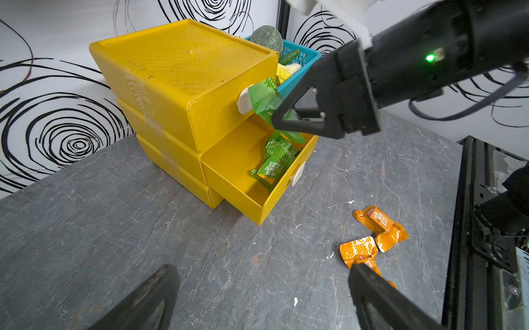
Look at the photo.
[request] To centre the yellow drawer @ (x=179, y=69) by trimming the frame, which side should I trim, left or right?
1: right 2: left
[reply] 1
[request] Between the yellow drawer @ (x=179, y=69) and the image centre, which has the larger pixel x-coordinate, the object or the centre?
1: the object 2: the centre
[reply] 2
